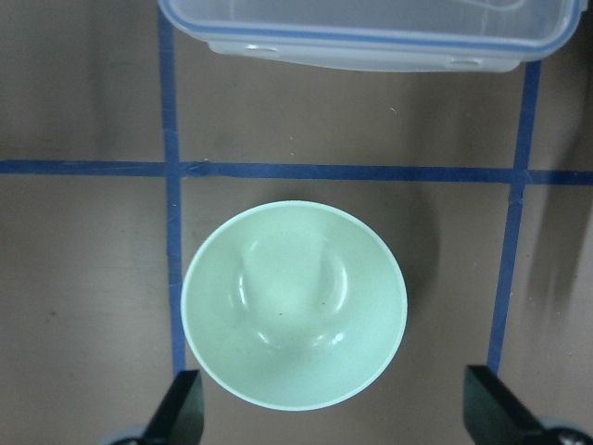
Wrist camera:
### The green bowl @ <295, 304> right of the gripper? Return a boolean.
False

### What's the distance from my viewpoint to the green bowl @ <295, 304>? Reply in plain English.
Around 12.2 in.

